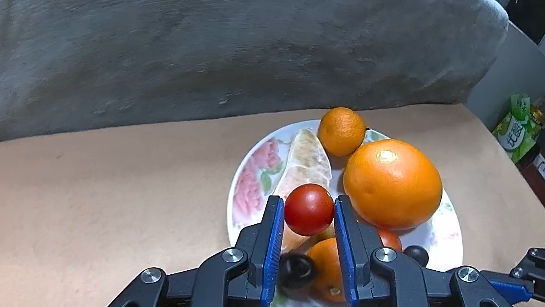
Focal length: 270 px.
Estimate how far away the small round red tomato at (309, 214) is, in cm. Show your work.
True size ≈ 2.5 cm
Edge pixels: (309, 183), (309, 236)
Size in the image = 236 - 183 = 53 px
Distance = focal length × true size / size in the image = 270 × 2.5 / 53 = 12.7 cm
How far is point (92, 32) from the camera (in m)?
0.122
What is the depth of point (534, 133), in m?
0.568
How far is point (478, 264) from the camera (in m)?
0.201
